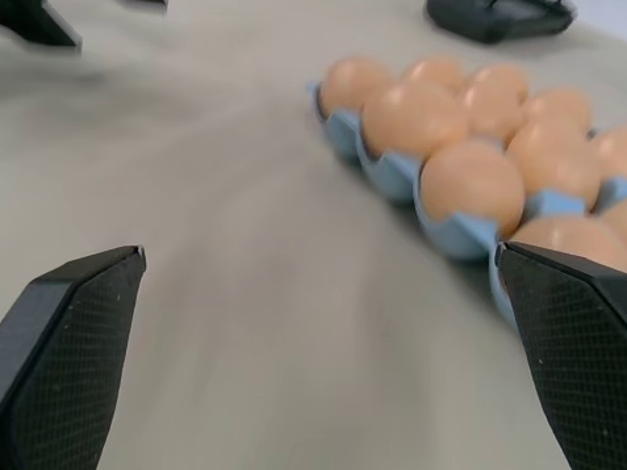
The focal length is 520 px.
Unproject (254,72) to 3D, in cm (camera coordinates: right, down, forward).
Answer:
(-4.4, -12.1, 38.2)

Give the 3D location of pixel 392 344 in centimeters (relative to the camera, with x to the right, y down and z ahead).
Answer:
(2.9, 4.0, 19.2)

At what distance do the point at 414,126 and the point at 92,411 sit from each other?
20.4 centimetres

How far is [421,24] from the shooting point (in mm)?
600

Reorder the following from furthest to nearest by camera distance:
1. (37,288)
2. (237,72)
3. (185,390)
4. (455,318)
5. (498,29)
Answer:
(498,29)
(237,72)
(455,318)
(185,390)
(37,288)

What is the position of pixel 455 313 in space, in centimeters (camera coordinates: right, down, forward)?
(5.8, 3.2, 21.4)

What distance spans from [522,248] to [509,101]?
0.716 feet

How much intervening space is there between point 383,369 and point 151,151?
0.169 meters

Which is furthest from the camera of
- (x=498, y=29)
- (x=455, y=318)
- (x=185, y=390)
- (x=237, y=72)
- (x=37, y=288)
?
(x=498, y=29)

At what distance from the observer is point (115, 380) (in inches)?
3.35

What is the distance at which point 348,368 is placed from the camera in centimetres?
17.9

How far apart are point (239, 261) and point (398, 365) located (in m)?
0.076

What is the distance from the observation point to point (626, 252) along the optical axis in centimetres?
19.5

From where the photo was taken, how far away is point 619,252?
193mm

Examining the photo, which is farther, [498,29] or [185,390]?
[498,29]

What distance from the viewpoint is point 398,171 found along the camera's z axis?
0.817ft

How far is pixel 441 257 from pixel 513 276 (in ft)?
0.472

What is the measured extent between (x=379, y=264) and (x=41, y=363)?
7.13 inches

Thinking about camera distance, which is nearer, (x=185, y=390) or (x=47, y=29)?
(x=185, y=390)

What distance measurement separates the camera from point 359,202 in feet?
0.884

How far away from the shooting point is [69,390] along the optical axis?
0.067 m

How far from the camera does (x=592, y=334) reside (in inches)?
2.93
